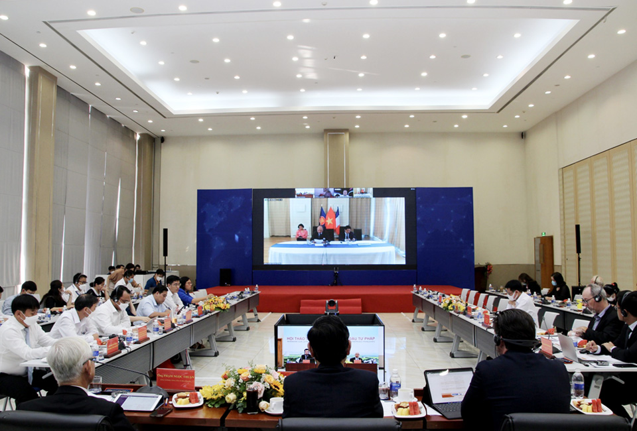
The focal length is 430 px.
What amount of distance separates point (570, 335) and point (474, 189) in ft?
32.8

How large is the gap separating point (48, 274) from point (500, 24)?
9.94 meters

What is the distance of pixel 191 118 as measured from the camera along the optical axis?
39.1 ft

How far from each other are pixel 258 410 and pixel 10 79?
8640 mm

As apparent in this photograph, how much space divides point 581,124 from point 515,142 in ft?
11.0

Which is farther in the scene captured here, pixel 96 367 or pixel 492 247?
pixel 492 247

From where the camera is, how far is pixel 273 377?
2.51 meters

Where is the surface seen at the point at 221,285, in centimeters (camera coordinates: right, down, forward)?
(-269, 195, 1192)

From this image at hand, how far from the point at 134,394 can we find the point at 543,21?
8.56 meters

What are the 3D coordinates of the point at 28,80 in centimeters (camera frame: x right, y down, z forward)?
(-578, -269, 852)

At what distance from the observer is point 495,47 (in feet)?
28.5

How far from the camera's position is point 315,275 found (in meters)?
11.9

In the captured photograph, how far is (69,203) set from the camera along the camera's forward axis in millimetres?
10031

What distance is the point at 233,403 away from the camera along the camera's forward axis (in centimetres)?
238

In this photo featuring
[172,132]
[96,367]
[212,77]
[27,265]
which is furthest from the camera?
[172,132]

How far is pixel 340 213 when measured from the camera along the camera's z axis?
12.3 m

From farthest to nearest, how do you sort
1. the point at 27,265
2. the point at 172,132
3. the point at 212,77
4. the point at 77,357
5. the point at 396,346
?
1. the point at 172,132
2. the point at 212,77
3. the point at 27,265
4. the point at 396,346
5. the point at 77,357

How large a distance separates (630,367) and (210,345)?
18.2ft

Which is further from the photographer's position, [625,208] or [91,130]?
[91,130]

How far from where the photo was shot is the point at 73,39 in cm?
741

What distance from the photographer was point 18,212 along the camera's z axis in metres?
8.12

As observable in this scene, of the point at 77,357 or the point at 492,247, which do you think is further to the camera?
the point at 492,247

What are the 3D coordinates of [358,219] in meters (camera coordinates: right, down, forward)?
(1.15, 0.10, 12.27)
